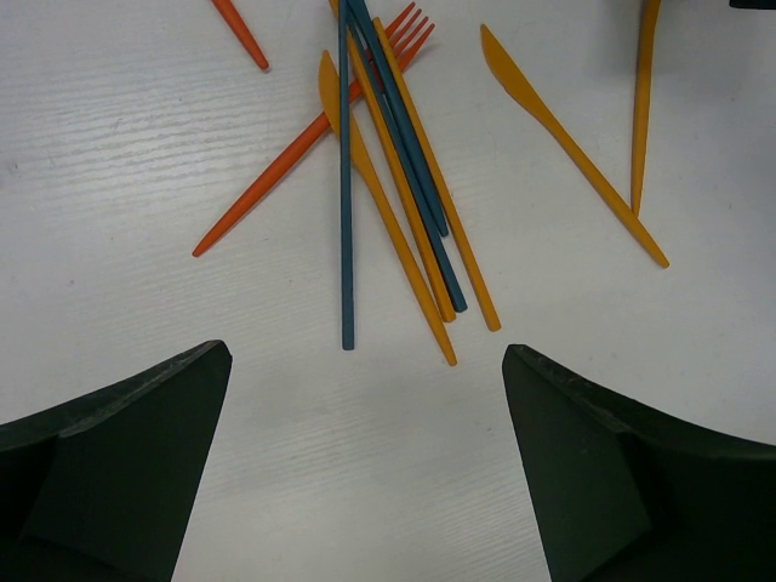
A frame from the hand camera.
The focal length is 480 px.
If this photo were rotated 90 degrees counterclockwise, would the red-orange fork near (302, 141) be above or below the orange knife near (570, 141)?
Answer:
below
When the orange knife near (570, 141) is pulled away from the red-orange fork near (302, 141), which side of the orange knife near (570, 141) goes last, left or right?
Answer:
left
